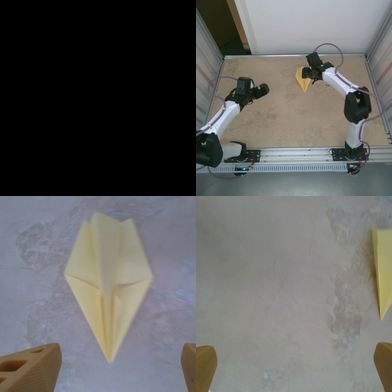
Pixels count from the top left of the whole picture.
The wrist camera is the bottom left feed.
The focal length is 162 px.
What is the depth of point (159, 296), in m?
0.231
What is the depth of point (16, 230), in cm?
27.9
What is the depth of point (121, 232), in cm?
25.0
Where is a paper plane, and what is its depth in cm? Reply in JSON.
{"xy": [109, 285], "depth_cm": 23.0}
